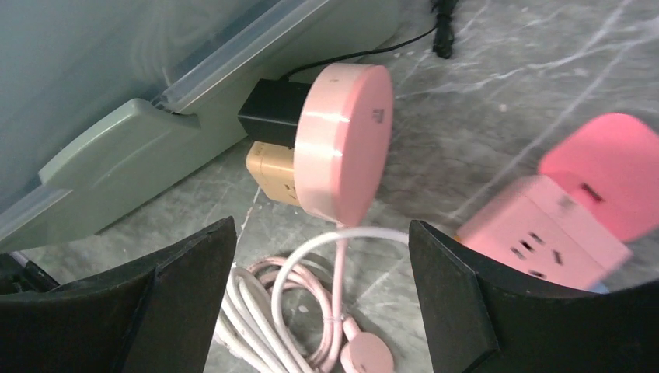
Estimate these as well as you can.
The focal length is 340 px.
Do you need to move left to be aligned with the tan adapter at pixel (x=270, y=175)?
yes
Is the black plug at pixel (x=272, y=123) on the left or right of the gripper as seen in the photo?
Should be left.
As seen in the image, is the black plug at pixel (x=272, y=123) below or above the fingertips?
In the image, the black plug at pixel (x=272, y=123) is above the fingertips.
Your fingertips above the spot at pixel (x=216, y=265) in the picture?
Yes.
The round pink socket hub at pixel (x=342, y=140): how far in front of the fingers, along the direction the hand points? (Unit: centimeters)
The round pink socket hub at pixel (x=342, y=140) is 4.4 cm ahead.
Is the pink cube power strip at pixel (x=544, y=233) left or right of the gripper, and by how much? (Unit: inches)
About 4.6 in to the right.
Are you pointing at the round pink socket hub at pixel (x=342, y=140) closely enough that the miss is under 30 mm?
yes
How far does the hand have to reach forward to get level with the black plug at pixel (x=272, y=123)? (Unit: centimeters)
Looks like 7.3 cm.
